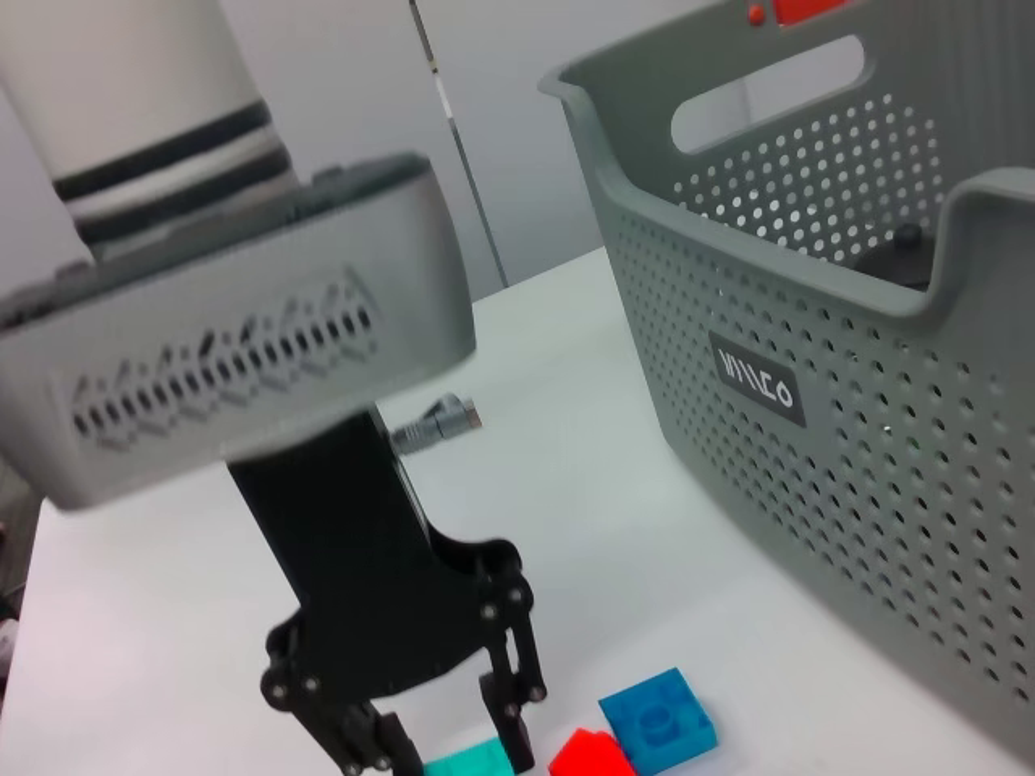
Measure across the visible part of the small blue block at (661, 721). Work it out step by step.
True size ≈ 3.0 cm
Opposite edges: (620, 742), (698, 703)
Size in the image = √((698 − 620)² + (742 − 703)²) = 87 px
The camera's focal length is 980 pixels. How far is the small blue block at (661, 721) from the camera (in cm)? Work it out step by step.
Distance = focal length × true size ÷ size in the image = 980 × 3.0 ÷ 87 = 33.8 cm
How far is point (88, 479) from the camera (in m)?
0.211
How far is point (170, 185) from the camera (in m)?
0.212
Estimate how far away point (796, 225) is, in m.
0.512
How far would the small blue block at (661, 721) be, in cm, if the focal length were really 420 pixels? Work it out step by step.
Distance = focal length × true size ÷ size in the image = 420 × 3.0 ÷ 87 = 14.5 cm
